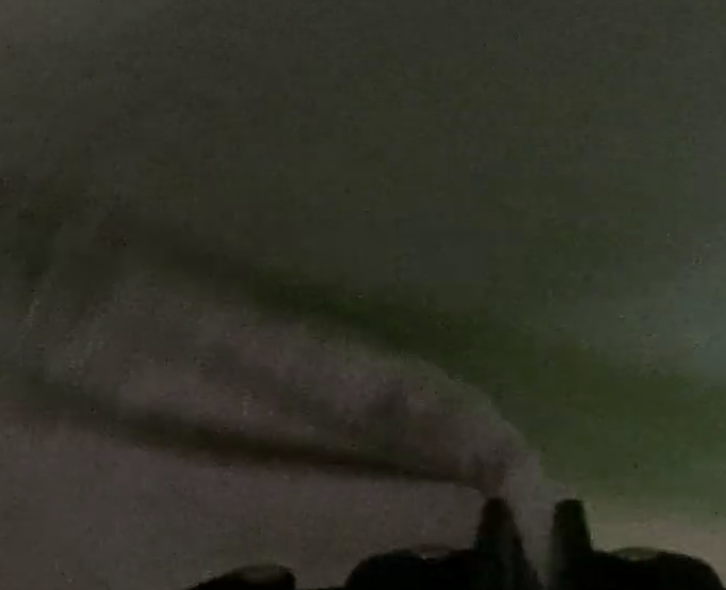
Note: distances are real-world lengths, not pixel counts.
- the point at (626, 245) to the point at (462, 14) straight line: 0.06 meters.
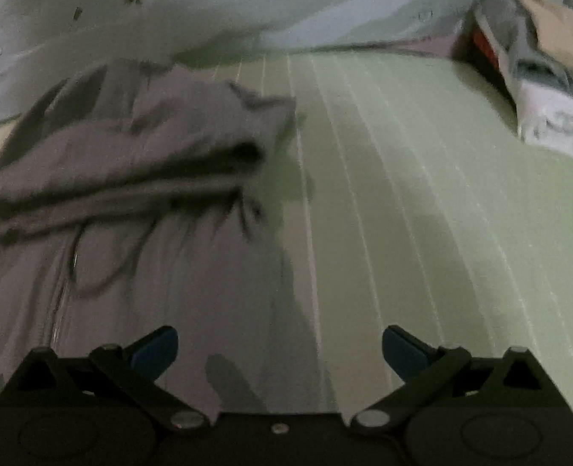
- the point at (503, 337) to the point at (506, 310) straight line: 0.02 meters.
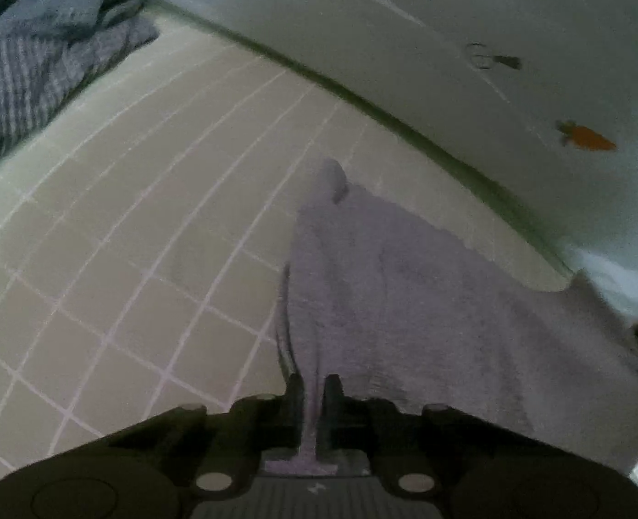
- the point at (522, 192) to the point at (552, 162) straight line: 0.07 meters.
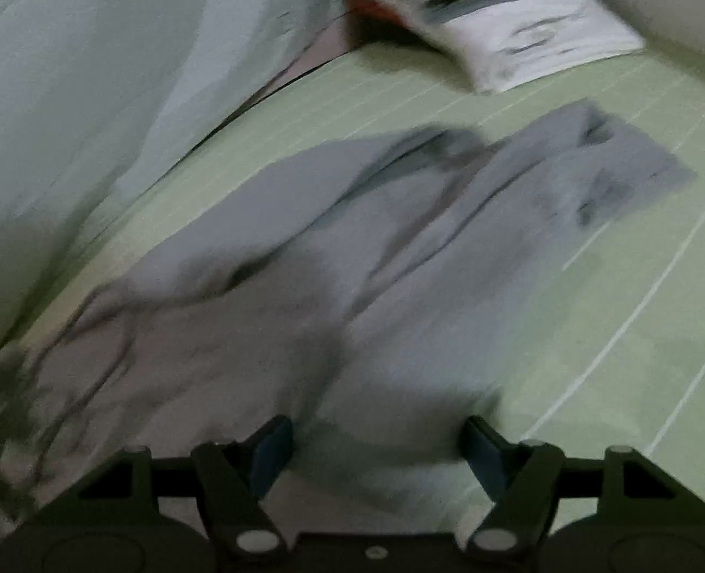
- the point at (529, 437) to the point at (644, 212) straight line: 0.16 meters.
